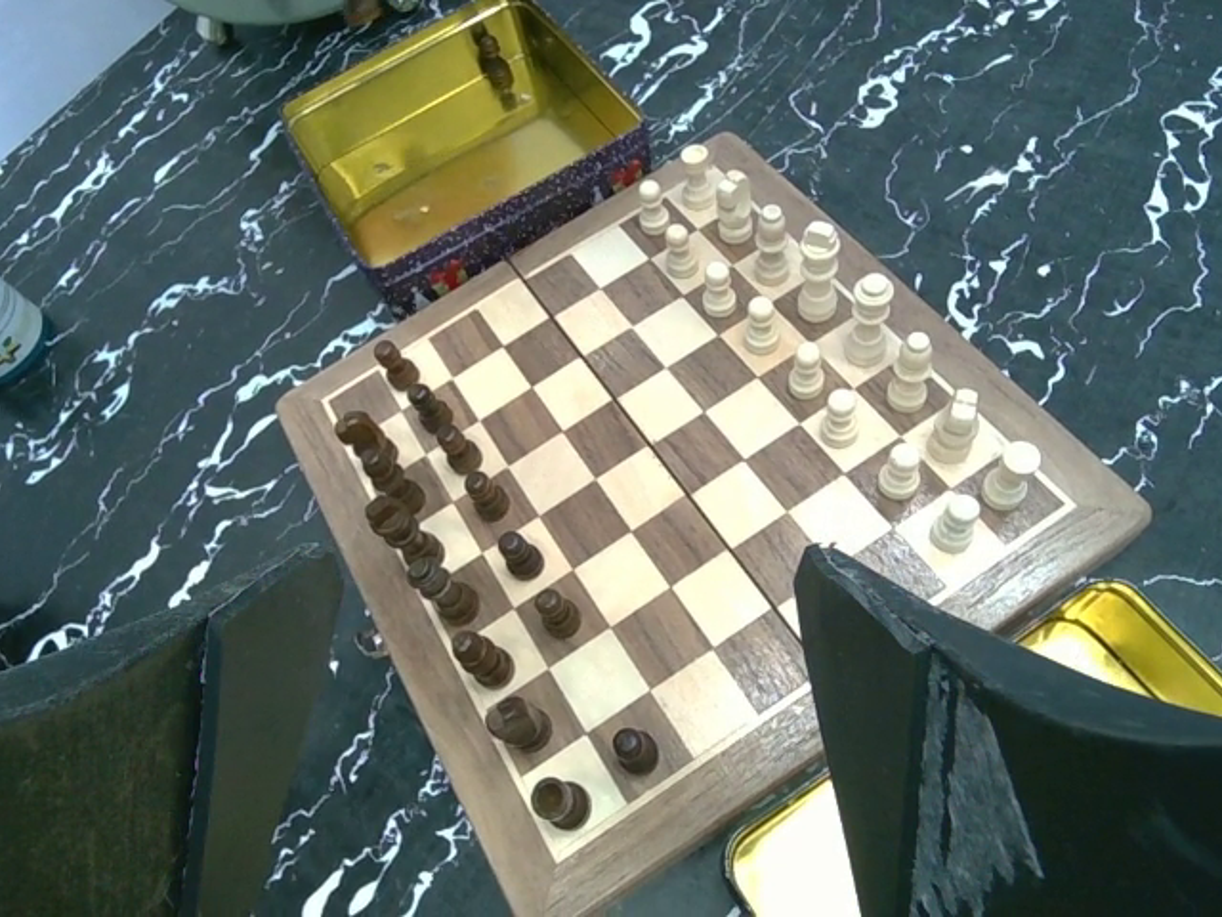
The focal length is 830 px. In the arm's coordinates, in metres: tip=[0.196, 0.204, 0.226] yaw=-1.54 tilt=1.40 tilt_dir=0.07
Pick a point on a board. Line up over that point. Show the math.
Board: pixel (667, 469)
Going straight down, the gripper lands at: (689, 758)
Error right in the picture ≈ -0.001 m
Error up in the picture ≈ 0.122 m
Picture right, in the arm's axes = (cos(yaw), sin(yaw)) = (cos(-1.54), sin(-1.54)) = (0.031, -1.000)
Picture up, in the arm's axes = (-sin(yaw), cos(yaw)) = (1.000, 0.031)
Move = error right × picture right + error up × picture up = -0.001 × (0.031, -1.000) + 0.122 × (1.000, 0.031) = (0.122, 0.005) m
Goal = tip + move = (0.196, 0.204) + (0.122, 0.005) = (0.318, 0.209) m
Length of the move = √(0.122² + 0.005²) = 0.122 m
Lined up before the move (within 0.02 m)? 0.122 ≥ 0.02, so no
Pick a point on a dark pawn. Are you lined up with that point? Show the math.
Dark pawn: pixel (482, 658)
Going straight down, the gripper lands at: (689, 758)
Error right in the picture ≈ -0.074 m
Error up in the picture ≈ 0.036 m
Picture right, in the arm's axes = (cos(yaw), sin(yaw)) = (cos(-1.54), sin(-1.54)) = (0.031, -1.000)
Picture up, in the arm's axes = (-sin(yaw), cos(yaw)) = (1.000, 0.031)
Move = error right × picture right + error up × picture up = -0.074 × (0.031, -1.000) + 0.036 × (1.000, 0.031) = (0.034, 0.075) m
Goal = tip + move = (0.196, 0.204) + (0.034, 0.075) = (0.230, 0.279) m
Length of the move = √(0.034² + 0.075²) = 0.082 m
Lined up (within 0.02 m)? 0.082 ≥ 0.02, so no
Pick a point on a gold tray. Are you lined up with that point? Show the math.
Gold tray: pixel (421, 151)
Going straight down, the gripper lands at: (689, 758)
Error right in the picture ≈ -0.147 m
Error up in the picture ≈ 0.376 m
Picture right, in the arm's axes = (cos(yaw), sin(yaw)) = (cos(-1.54), sin(-1.54)) = (0.031, -1.000)
Picture up, in the arm's axes = (-sin(yaw), cos(yaw)) = (1.000, 0.031)
Move = error right × picture right + error up × picture up = -0.147 × (0.031, -1.000) + 0.376 × (1.000, 0.031) = (0.371, 0.159) m
Goal = tip + move = (0.196, 0.204) + (0.371, 0.159) = (0.567, 0.363) m
Length of the move = √(0.371² + 0.159²) = 0.404 m
Lined up (within 0.02 m)? 0.404 ≥ 0.02, so no
